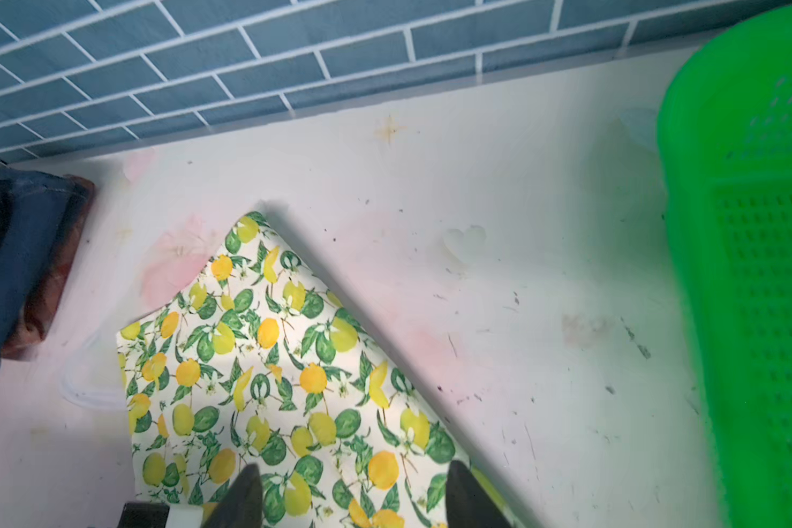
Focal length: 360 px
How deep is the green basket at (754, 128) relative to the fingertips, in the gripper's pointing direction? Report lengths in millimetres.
169 millimeters
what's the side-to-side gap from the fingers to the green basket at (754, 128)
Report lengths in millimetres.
251 millimeters right
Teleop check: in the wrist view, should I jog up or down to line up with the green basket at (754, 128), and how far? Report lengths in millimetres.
62 millimeters up
